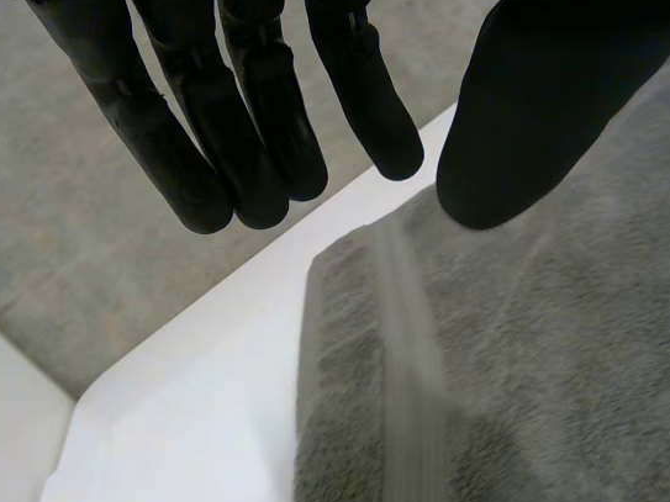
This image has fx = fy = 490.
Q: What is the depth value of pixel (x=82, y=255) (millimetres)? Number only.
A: 582
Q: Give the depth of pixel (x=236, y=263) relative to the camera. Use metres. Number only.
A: 0.648
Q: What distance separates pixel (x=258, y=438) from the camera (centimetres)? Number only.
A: 33.1
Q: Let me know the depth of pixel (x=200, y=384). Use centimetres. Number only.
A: 44.2
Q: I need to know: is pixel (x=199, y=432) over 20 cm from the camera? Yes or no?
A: yes
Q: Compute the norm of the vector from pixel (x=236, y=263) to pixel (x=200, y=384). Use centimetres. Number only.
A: 23.2
